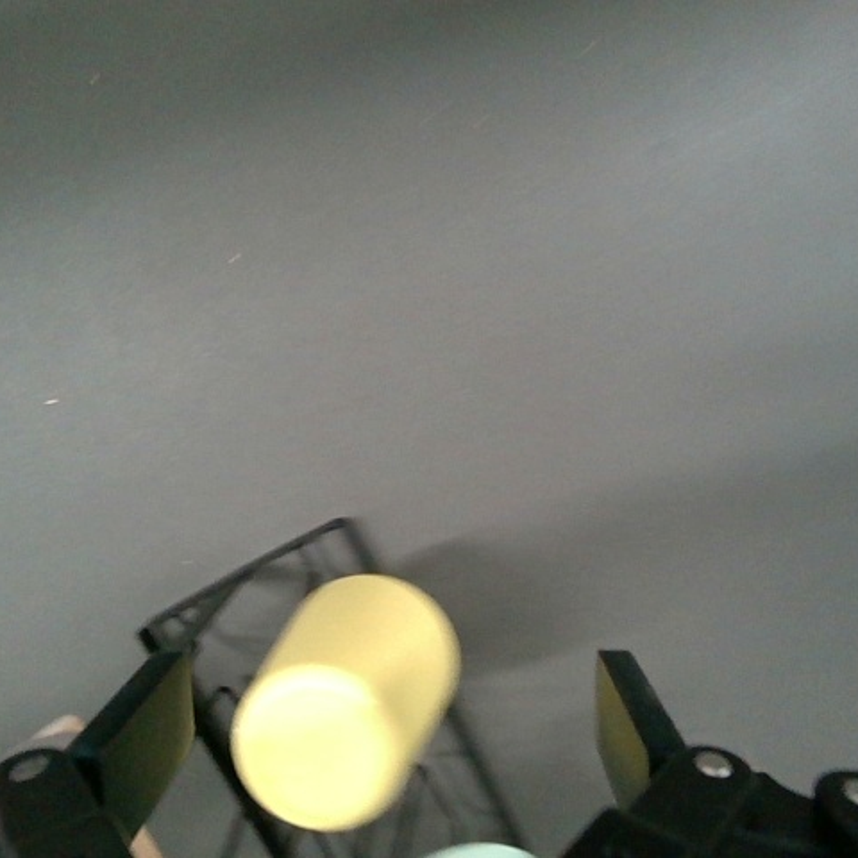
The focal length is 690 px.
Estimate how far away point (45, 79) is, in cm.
35.2
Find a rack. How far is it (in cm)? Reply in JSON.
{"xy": [233, 610], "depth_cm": 38.8}
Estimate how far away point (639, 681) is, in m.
0.13
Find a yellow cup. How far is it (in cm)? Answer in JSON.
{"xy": [340, 698], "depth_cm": 22.6}
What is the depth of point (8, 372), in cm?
37.4
